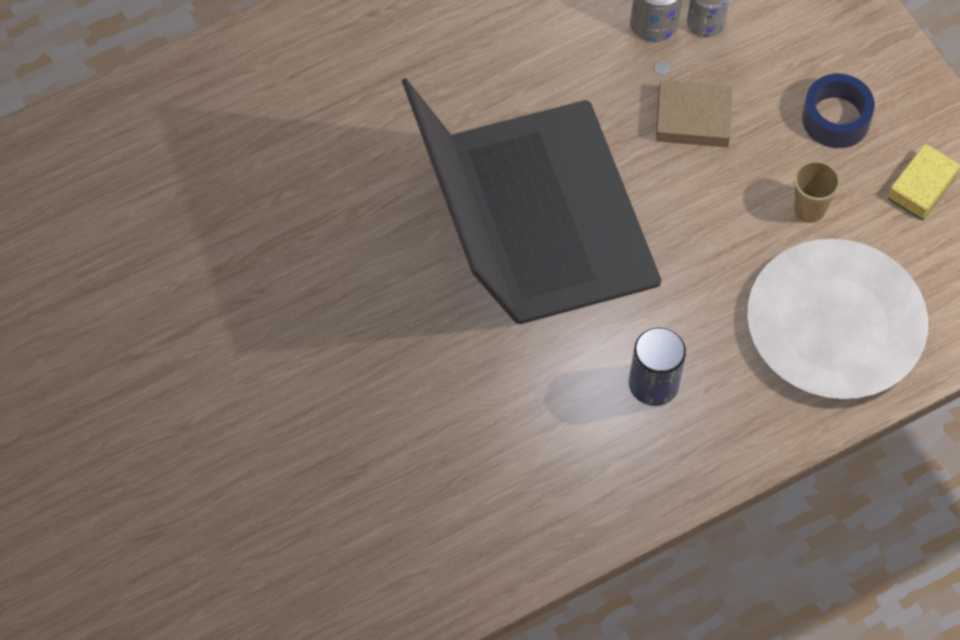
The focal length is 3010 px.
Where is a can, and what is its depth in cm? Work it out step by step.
Pixel: (657, 366)
Edges: (631, 362), (682, 371)
Span in pixels = √((682 - 631)² + (371 - 362)²) = 52 px
Physical span ≈ 7.3 cm
Depth = focal length · physical span / span in pixels = 3010 · 7.3 / 52 = 422.6 cm
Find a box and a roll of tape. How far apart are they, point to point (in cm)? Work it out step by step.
Box: pixel (694, 114), depth ≈ 452.4 cm
Roll of tape: pixel (843, 91), depth ≈ 456.1 cm
Offset in the image plane ≈ 23.2 cm
Depth offset = 456.1 - 452.4 = 3.7 cm
Straight-line distance = √(offset in the image plane² + depth offset²) = √(23.2² + 3.7²) = 23.5 cm
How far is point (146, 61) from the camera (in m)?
4.57
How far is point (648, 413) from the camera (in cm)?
431.8
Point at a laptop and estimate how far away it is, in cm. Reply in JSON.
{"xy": [539, 209], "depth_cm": 445.6}
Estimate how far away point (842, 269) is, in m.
4.43
